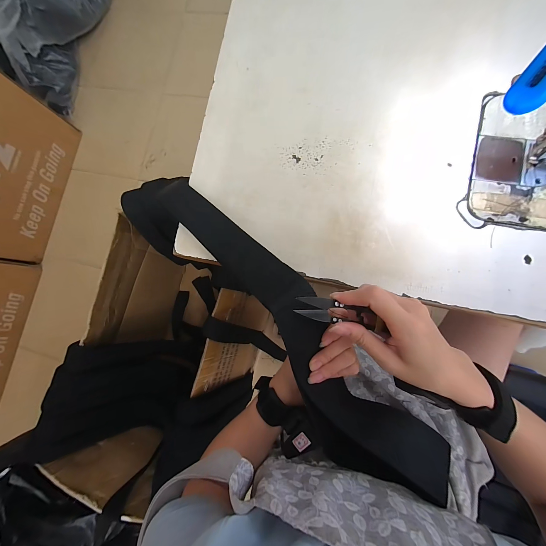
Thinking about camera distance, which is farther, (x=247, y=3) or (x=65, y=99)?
(x=65, y=99)

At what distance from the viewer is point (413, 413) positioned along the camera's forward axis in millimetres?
391

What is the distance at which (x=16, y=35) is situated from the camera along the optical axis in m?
1.137

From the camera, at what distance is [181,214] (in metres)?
0.358

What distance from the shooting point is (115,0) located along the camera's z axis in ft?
4.278

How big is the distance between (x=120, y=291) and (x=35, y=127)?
1.020m

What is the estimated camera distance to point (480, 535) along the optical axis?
0.673ft

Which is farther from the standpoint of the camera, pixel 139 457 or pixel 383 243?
pixel 139 457

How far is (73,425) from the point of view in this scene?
633 mm

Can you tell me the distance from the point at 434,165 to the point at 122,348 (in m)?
0.888

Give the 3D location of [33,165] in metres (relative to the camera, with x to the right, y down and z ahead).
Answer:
(-1.139, -0.510, 1.111)

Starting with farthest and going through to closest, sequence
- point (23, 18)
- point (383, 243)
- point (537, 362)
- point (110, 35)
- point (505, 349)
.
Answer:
point (110, 35) → point (23, 18) → point (537, 362) → point (505, 349) → point (383, 243)

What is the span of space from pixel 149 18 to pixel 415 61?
5.447 feet

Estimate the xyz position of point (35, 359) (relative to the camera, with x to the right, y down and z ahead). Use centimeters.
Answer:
(-128.9, 46.8, 126.4)

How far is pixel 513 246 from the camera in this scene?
0.981 feet

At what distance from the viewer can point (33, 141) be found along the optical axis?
109.3cm

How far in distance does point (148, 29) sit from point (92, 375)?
171.5cm

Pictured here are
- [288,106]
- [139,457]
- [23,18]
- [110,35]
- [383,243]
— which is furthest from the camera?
[110,35]

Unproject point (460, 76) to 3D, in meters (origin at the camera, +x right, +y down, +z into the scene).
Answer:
(0.259, -0.272, 0.322)

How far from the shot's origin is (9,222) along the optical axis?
1.075m

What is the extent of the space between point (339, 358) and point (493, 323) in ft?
1.276

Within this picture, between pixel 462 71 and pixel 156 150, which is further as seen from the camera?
pixel 156 150

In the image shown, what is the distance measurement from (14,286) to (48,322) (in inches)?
10.49
